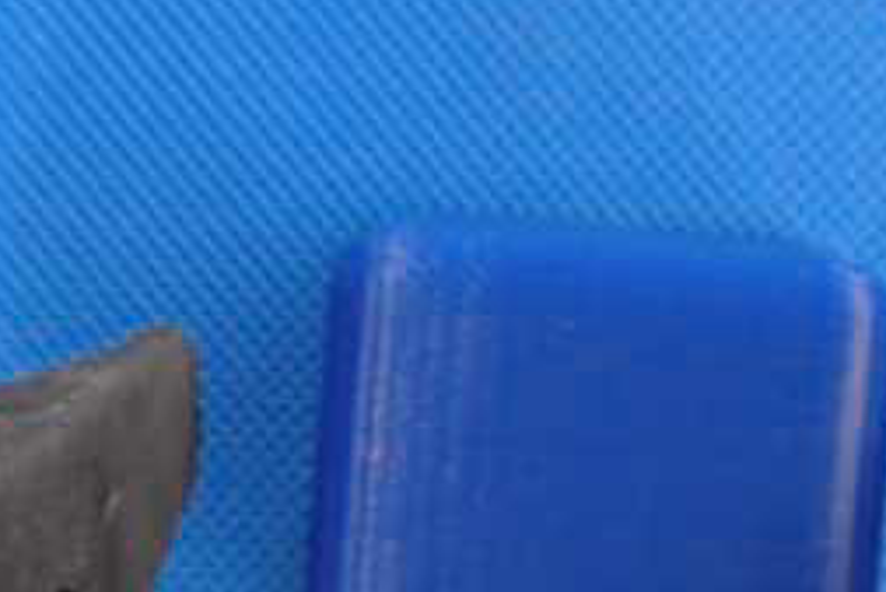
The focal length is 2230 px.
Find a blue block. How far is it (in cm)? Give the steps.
Pixel: (593, 523)
Edge pixels: (312, 511), (880, 559)
Apparent size = √((880 - 312)² + (559 - 511)²) = 570 px
Actual size ≈ 3.5 cm
Distance from the camera = focal length · actual size / apparent size = 2230 · 3.5 / 570 = 13.7 cm
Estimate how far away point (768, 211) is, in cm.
17.3
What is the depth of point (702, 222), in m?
0.173
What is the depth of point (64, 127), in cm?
17.3
